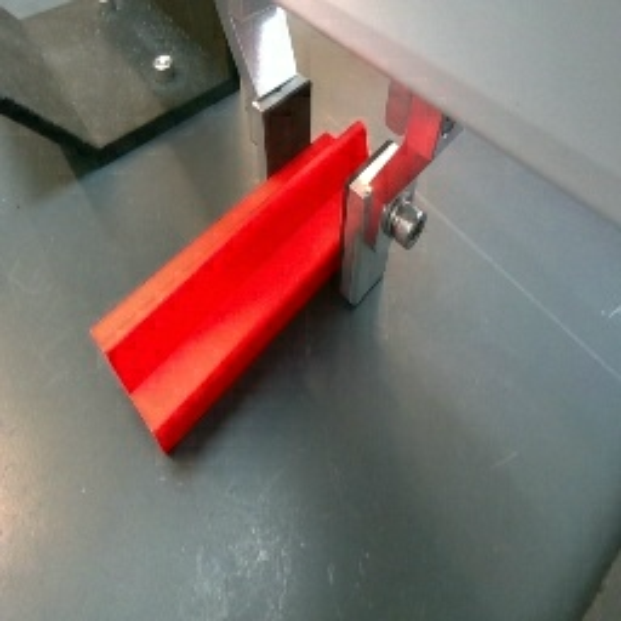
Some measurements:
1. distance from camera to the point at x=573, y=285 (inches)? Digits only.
5.7
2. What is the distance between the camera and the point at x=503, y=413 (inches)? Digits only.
4.7
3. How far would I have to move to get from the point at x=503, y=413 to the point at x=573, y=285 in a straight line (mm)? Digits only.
57
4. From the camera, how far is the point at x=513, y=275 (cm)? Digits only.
14.6
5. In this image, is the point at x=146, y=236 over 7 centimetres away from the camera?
Yep.
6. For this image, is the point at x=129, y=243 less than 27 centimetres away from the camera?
Yep.
